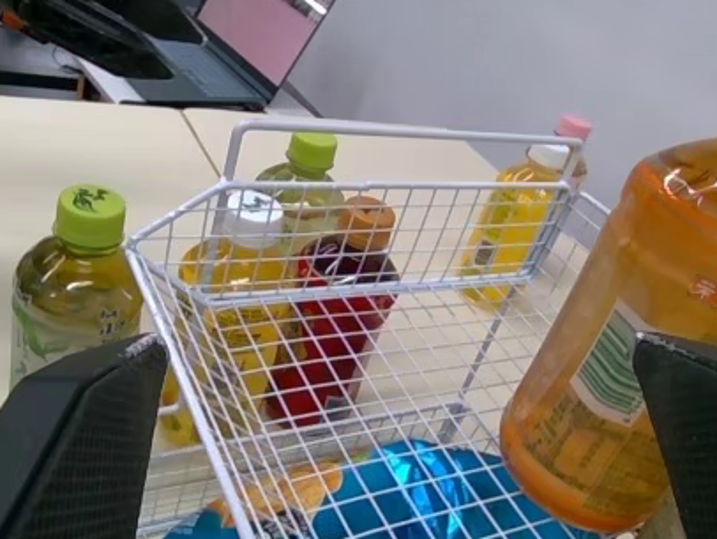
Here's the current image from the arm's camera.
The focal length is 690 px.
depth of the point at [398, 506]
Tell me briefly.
About 27.4 centimetres.
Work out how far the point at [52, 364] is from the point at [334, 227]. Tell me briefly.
Approximately 30.1 centimetres.
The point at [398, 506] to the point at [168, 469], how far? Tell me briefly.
Close to 15.3 centimetres.
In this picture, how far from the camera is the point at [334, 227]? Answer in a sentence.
Its depth is about 37.7 centimetres.
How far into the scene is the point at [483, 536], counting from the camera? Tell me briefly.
Somewhere near 28.2 centimetres.
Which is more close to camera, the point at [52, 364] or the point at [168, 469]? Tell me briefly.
the point at [52, 364]
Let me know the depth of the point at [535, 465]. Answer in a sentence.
It's roughly 23.0 centimetres from the lens.
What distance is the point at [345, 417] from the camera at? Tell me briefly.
About 42.8 centimetres from the camera.
